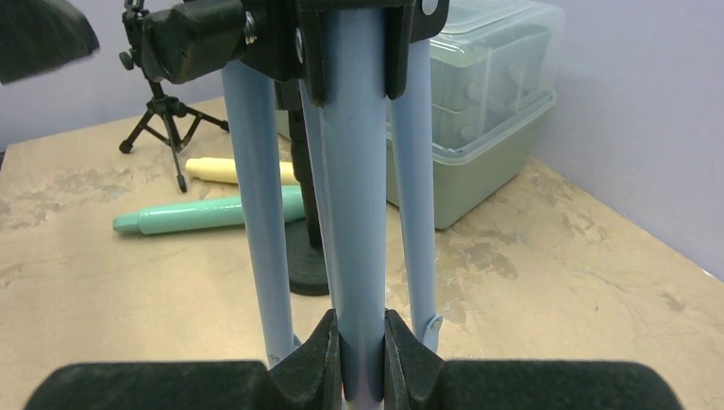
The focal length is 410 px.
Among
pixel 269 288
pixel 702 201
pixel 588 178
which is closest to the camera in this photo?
pixel 269 288

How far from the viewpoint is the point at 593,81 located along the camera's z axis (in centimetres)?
48.5

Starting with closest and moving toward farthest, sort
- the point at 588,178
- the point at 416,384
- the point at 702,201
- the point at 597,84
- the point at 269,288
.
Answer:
the point at 416,384, the point at 269,288, the point at 702,201, the point at 597,84, the point at 588,178

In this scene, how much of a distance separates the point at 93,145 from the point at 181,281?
0.373m

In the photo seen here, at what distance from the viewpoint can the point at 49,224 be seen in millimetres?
515

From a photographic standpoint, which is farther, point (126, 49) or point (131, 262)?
point (126, 49)

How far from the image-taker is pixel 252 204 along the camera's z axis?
133mm

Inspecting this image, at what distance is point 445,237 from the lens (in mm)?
474

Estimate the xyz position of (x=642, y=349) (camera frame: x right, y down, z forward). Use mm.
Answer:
(252, 129, 355)

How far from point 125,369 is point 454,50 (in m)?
0.373

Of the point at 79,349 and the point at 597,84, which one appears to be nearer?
the point at 79,349

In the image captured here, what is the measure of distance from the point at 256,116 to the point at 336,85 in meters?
0.042

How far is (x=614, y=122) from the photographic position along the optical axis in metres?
0.475

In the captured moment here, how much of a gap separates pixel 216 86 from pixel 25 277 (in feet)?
1.510

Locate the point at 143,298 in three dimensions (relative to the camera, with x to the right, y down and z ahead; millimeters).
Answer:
(-223, 95, 419)

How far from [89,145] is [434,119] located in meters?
0.570

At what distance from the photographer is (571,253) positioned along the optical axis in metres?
0.448

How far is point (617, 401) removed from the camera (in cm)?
3.1

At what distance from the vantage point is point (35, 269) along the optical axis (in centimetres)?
45.6

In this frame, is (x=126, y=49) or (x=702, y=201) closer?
(x=702, y=201)

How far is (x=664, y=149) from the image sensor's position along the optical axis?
1.420ft

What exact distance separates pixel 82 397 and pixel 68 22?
160 millimetres

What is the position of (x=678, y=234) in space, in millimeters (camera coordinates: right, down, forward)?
(350, 33, 441)
